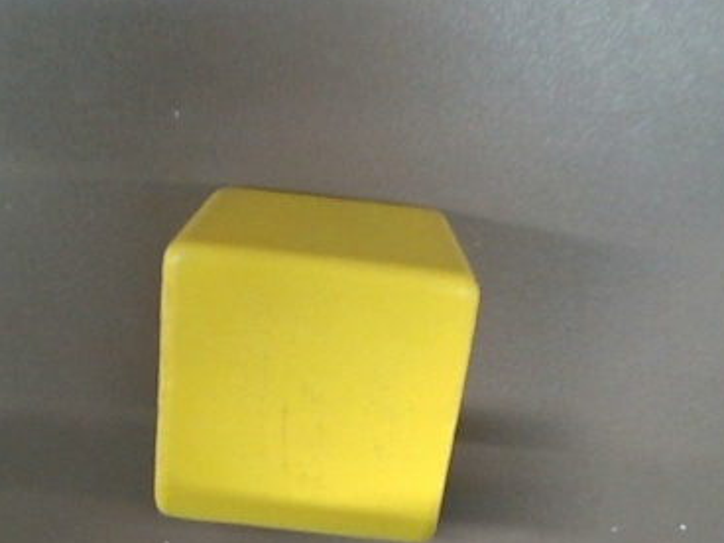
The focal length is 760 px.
Q: Not the pixel distance, the real one: how far is the point at [36, 235] from the point at [294, 359]?
A: 3.0 inches.
Q: How far does the camera sit from the point at [36, 235]?
A: 6.5 inches.
Q: What's the distance to the point at [540, 418] from the camera position?
A: 7.0 inches.
Q: Find the depth of the point at [538, 105].
A: 6.2 inches.
Q: Camera distance of the point at [294, 359]?
A: 4.9 inches.
Q: Tell me the distance from the camera to the point at [128, 252].
A: 6.5 inches.
Q: How far is the point at [538, 105] located from the point at [540, 418]?
A: 2.8 inches.
